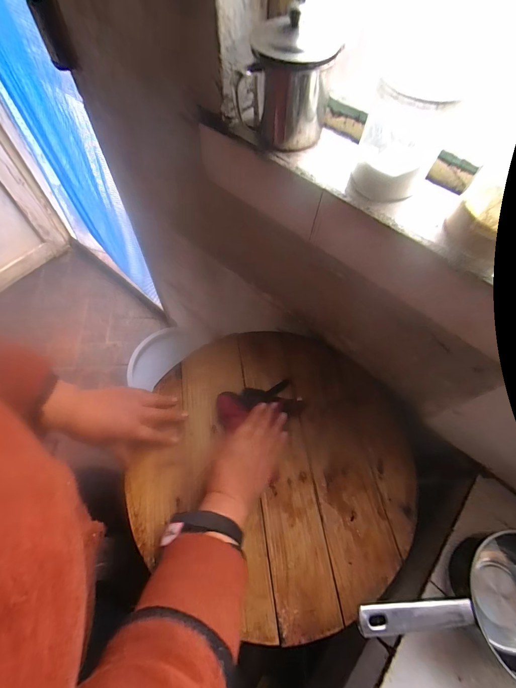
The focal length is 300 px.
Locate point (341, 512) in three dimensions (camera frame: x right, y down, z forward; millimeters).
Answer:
(125, 253, 453)

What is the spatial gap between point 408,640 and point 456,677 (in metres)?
0.064

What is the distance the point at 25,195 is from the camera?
1.233 meters

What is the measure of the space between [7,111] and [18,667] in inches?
58.80

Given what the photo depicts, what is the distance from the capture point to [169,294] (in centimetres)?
99.2

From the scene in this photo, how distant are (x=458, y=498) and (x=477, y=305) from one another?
35.1 cm

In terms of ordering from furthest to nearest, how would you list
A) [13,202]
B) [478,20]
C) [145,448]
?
[13,202], [478,20], [145,448]

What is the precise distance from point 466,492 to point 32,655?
572 millimetres

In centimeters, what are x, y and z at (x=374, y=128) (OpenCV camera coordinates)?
(12.4, -22.9, 32.0)

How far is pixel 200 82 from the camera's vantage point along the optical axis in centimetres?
37.1

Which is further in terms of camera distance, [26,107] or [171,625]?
[26,107]

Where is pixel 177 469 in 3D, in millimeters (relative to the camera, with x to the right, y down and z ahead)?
(-127, 197, 475)

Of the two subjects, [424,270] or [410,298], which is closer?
[424,270]

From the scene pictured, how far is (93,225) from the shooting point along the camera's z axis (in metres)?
1.202

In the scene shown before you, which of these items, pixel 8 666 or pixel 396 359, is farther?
pixel 396 359

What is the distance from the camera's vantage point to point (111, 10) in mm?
388

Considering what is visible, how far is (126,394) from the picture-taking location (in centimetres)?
45.9

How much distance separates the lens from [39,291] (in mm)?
1348

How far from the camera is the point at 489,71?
2.147 ft

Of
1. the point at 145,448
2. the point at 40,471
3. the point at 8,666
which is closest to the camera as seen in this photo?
the point at 8,666

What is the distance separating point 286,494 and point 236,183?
1.546 ft

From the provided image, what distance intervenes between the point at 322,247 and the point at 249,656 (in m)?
1.275

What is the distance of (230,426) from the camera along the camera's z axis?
0.479m
